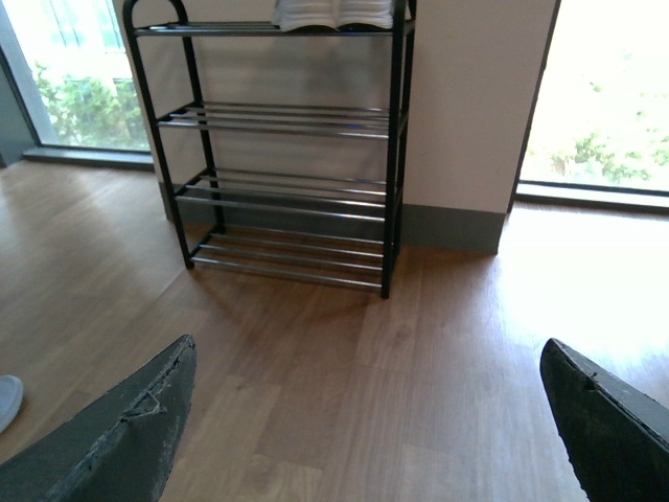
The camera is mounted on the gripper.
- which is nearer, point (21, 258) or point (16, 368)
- Point (16, 368)
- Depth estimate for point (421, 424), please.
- 26.2 inches
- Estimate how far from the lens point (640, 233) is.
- 44.2 inches
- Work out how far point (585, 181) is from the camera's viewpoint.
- 47.3 inches
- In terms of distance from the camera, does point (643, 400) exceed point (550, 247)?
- No
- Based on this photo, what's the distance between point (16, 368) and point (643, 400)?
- 39.3 inches
